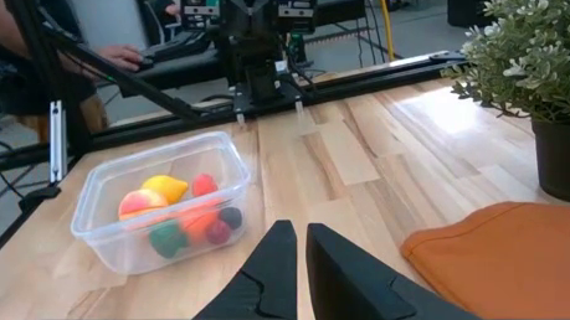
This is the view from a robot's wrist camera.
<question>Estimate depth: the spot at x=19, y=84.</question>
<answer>Roughly 766 millimeters</answer>
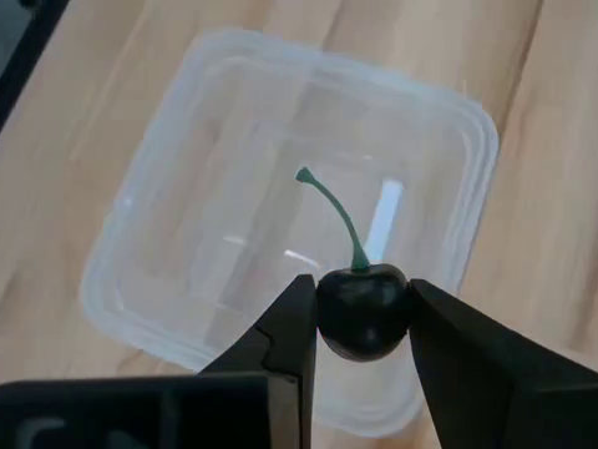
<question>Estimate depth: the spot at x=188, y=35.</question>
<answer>Roughly 302 millimeters</answer>
